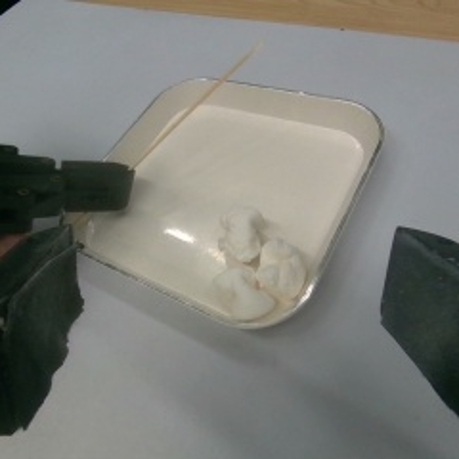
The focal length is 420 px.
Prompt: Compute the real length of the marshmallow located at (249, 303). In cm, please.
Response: 2.6 cm

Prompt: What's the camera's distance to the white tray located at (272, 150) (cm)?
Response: 25.7 cm

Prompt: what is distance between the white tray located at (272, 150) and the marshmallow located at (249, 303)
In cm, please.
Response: 11.2 cm

